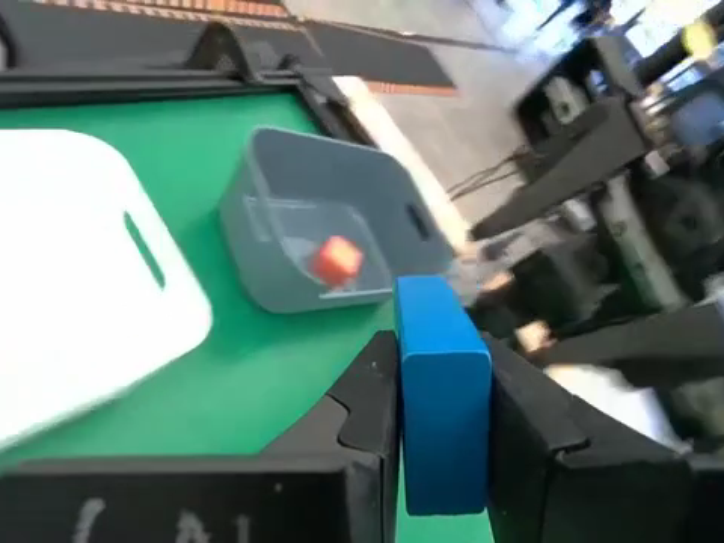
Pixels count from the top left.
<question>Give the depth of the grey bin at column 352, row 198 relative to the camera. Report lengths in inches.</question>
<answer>19.9 inches.</answer>
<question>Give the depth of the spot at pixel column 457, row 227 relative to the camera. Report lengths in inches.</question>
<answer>26.3 inches.</answer>
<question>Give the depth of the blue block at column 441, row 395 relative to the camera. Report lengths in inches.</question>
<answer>2.9 inches.</answer>
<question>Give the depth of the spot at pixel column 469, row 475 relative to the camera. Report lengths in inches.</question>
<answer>3.1 inches.</answer>
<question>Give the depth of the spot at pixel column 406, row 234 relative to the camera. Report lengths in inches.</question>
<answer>19.3 inches.</answer>
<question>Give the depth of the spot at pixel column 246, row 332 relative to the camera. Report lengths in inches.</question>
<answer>14.5 inches.</answer>
